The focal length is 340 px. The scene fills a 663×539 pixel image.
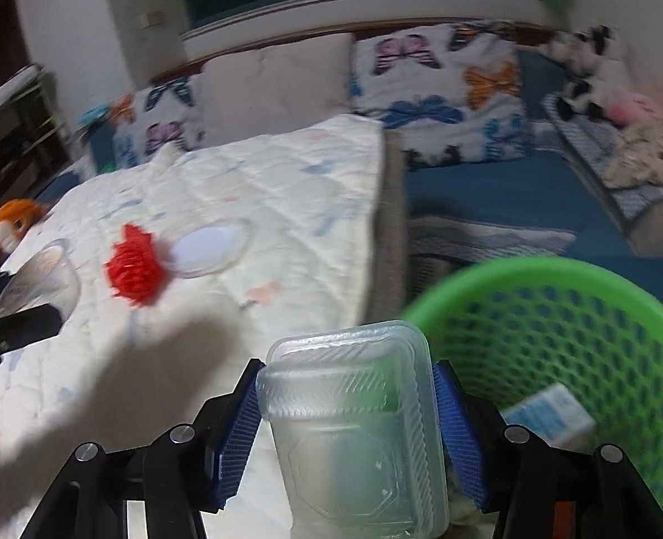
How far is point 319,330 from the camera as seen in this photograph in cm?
23.3

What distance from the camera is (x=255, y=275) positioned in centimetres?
29.1

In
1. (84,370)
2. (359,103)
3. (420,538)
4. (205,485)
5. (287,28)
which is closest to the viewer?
(205,485)

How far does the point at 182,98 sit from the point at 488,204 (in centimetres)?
114.1

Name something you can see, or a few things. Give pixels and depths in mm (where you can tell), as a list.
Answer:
- clear round lid (210,248)
- clear rectangular plastic tray (358,449)
- cup (39,282)
- blue-and-white carton (550,413): 255 mm
- quilt (263,187): 414 mm

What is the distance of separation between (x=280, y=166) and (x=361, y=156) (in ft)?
0.366

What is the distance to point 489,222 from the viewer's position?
0.766 metres

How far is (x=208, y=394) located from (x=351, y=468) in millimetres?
146

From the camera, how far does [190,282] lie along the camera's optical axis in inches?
11.93

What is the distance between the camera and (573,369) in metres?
0.263

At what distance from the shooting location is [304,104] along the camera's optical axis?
1037mm

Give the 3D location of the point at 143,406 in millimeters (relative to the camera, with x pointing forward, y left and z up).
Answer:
(211, 139, -98)

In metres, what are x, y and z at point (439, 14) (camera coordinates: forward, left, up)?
(1.375, -0.544, 1.346)

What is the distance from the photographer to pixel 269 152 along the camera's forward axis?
0.500 metres

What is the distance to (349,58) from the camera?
96.7 cm

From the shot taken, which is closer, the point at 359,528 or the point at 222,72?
the point at 359,528

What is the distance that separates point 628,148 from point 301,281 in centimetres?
84.6

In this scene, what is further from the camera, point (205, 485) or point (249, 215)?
point (249, 215)
